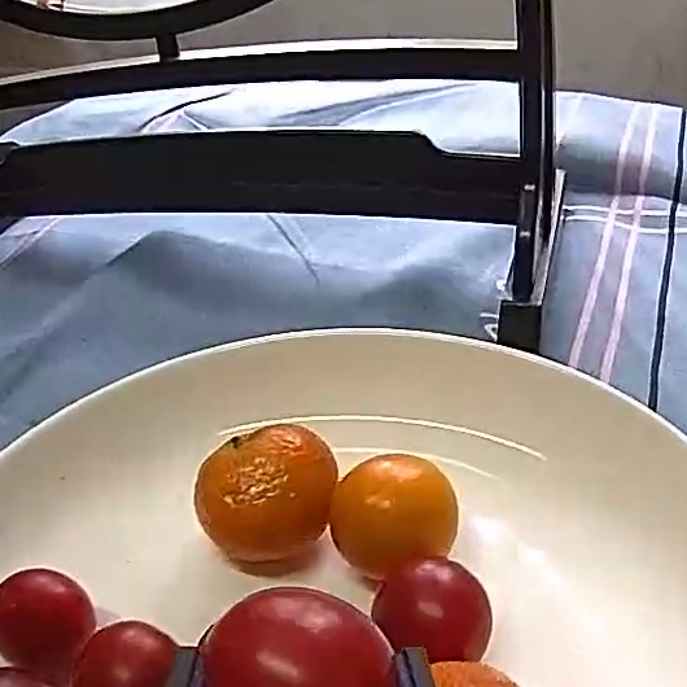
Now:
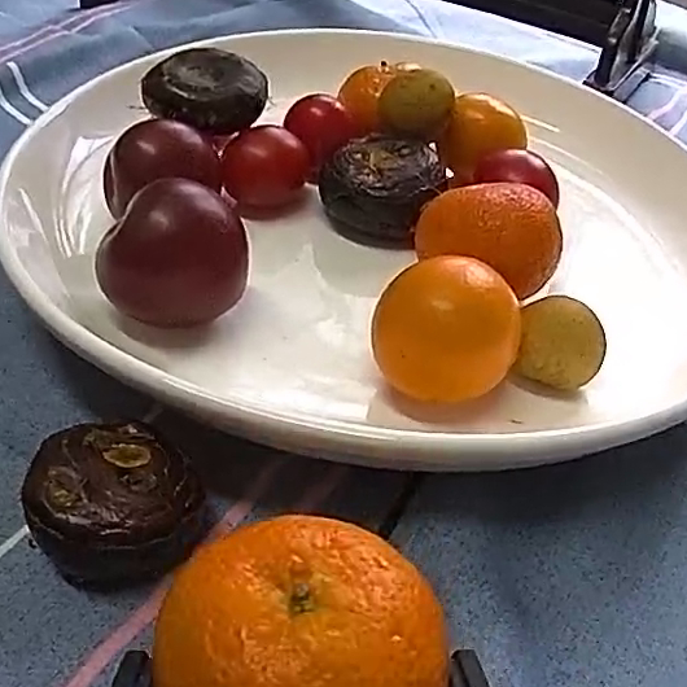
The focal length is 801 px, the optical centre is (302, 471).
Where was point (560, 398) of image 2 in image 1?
out of view
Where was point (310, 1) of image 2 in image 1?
[150, 254]
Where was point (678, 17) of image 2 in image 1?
[574, 111]
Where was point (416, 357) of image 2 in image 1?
out of view
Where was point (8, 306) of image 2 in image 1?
out of view
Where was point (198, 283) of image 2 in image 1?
out of view
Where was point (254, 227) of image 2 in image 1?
out of view
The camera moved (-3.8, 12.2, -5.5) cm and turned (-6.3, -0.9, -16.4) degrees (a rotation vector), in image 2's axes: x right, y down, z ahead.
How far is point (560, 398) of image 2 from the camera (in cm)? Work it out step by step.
In image 1: out of view, so can't triangulate
Depth ~ 21.1 cm
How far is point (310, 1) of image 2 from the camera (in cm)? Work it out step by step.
In image 1: (150, 254)
Lens distortion: too large to triangulate
Depth ~ 43.9 cm
